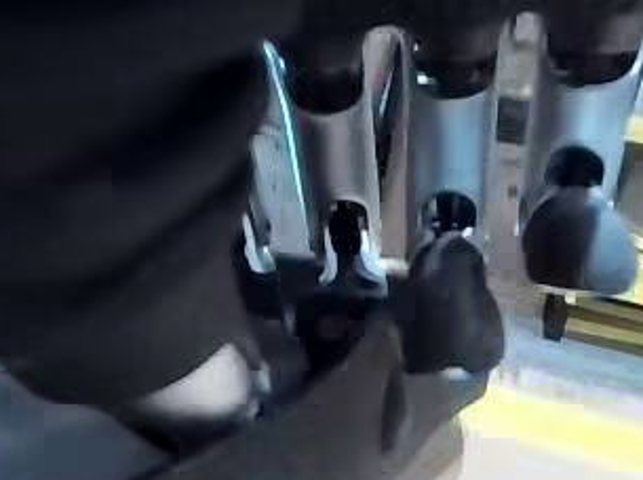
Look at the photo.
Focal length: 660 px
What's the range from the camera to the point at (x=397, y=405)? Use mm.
106
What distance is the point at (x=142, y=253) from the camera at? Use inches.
2.4
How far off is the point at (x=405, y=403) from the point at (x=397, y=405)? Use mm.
3
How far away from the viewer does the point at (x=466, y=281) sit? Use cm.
11.7
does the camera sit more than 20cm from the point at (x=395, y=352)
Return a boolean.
False
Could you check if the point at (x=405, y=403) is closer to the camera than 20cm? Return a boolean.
True
